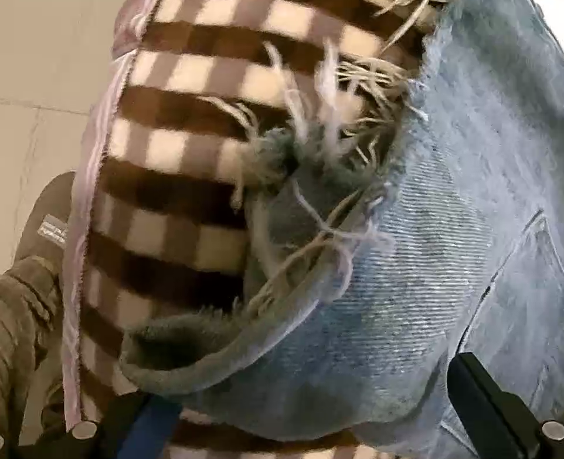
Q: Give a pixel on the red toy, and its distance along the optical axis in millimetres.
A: not in frame
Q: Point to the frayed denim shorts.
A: (479, 233)
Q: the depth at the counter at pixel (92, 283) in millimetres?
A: not visible
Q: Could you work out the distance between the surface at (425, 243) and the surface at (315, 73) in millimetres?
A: 74
